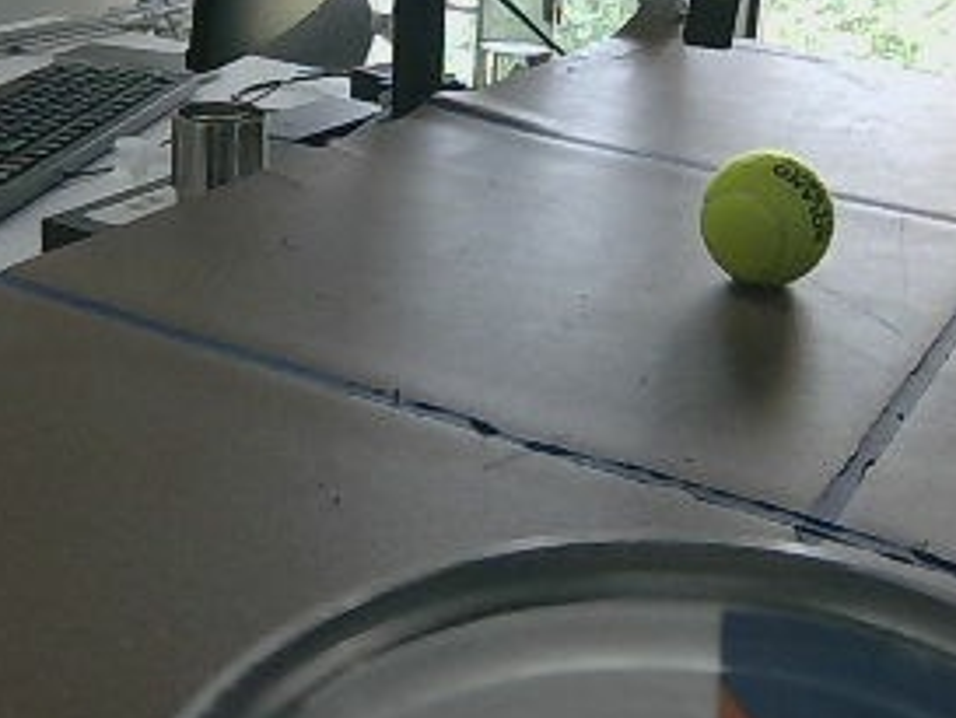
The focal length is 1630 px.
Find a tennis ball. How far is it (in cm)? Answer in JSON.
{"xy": [768, 208], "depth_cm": 79.7}
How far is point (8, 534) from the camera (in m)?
0.54
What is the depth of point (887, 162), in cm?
107.2
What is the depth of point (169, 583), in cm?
51.8
